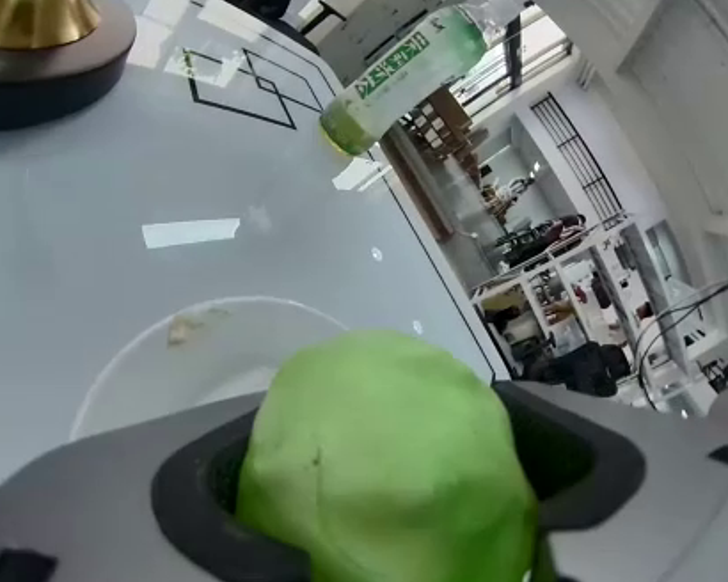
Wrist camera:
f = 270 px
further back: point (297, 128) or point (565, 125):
point (565, 125)
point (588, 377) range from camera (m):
1.57
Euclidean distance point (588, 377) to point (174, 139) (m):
2.40
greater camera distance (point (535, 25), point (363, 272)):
point (535, 25)
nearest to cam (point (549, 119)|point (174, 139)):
point (174, 139)
